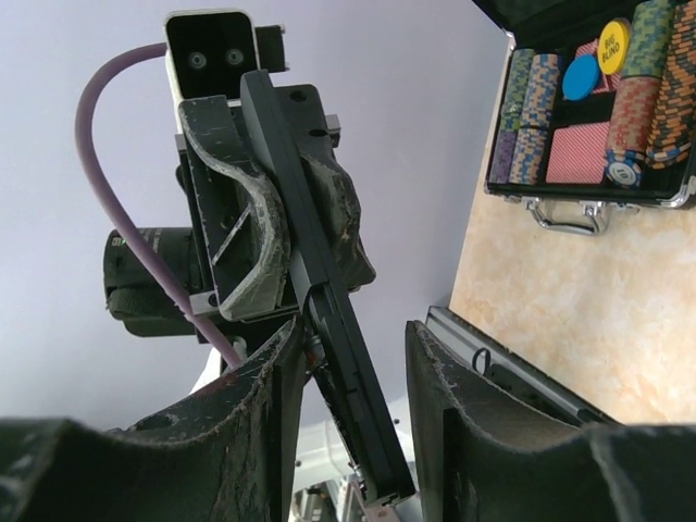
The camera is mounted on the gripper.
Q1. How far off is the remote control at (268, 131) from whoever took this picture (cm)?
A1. 15.5 cm

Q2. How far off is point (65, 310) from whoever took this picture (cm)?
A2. 66.4 cm

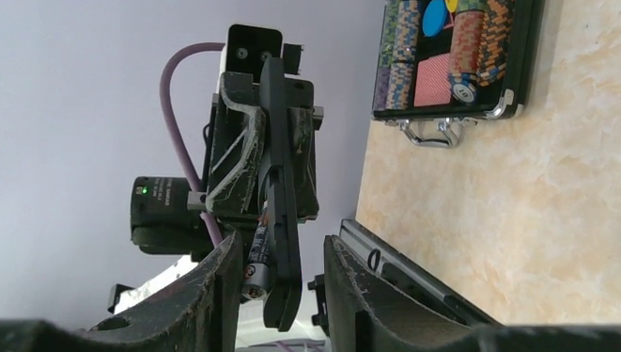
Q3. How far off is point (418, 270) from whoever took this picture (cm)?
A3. 58.1 cm

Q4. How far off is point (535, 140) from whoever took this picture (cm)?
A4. 41.4 cm

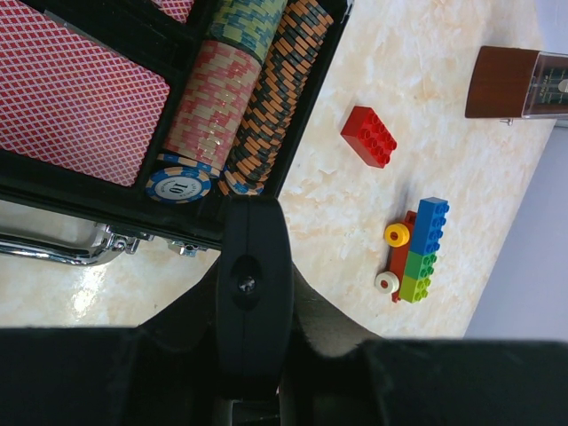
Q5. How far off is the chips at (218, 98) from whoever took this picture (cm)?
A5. 21.2 cm

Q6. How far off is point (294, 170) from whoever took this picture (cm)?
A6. 33.8 cm

